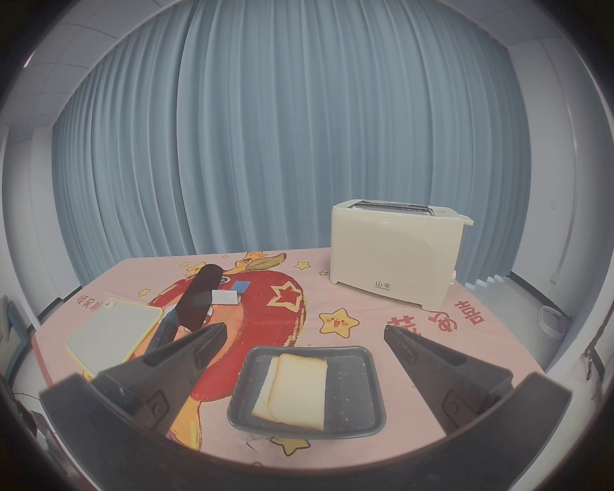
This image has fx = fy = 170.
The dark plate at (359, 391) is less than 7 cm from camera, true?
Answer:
No
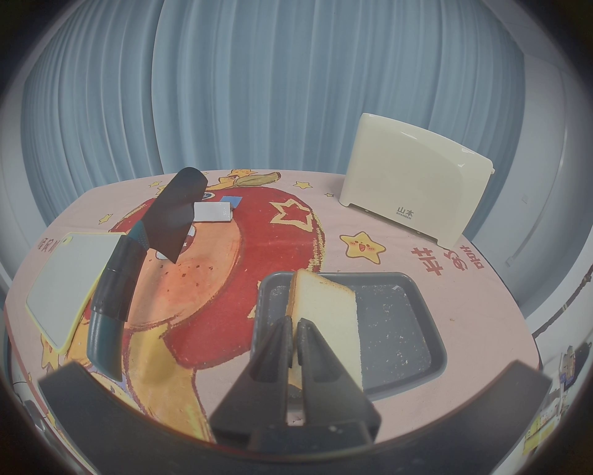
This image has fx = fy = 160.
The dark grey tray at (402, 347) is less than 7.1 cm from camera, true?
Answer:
No
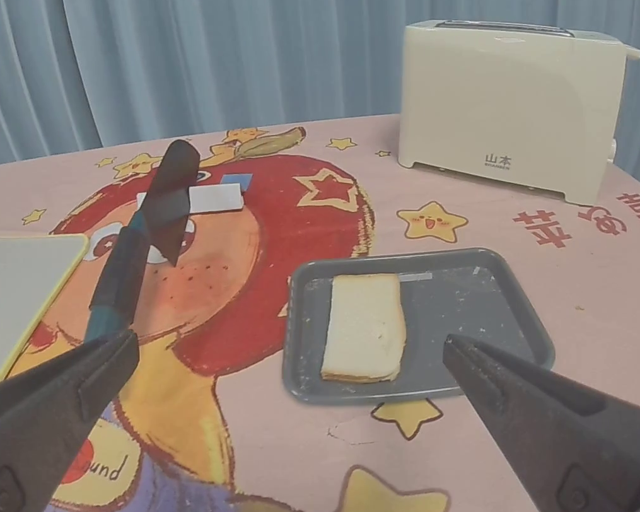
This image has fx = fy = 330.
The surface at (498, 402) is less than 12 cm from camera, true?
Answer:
Yes
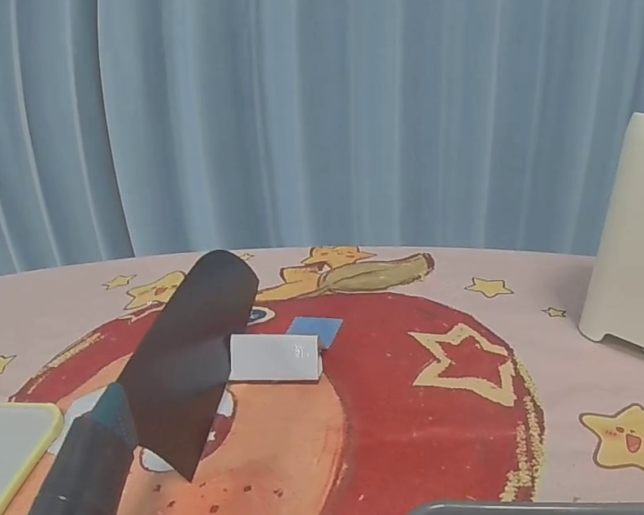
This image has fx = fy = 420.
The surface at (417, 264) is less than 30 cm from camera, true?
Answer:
No
